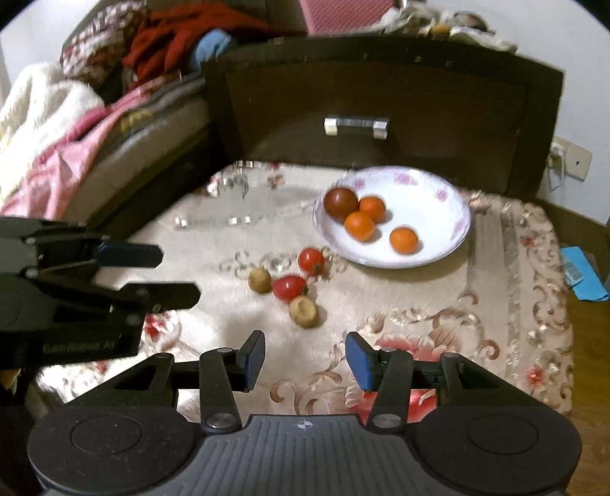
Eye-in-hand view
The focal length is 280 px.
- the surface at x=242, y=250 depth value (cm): 35
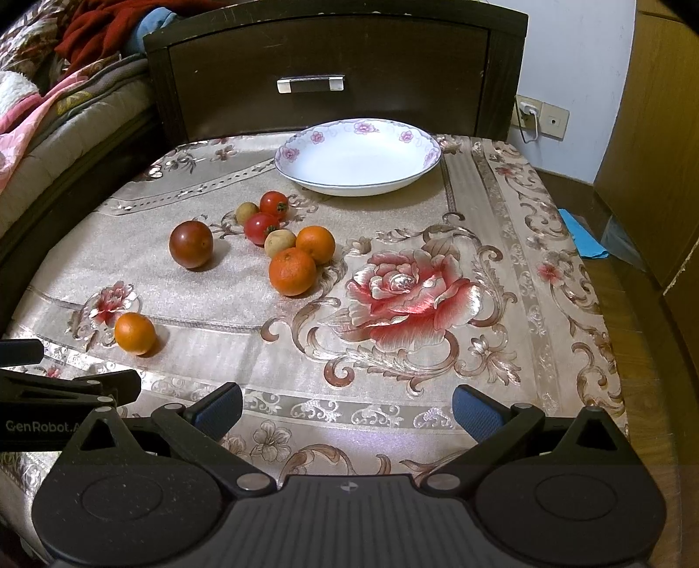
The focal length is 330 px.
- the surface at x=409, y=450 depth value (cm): 16
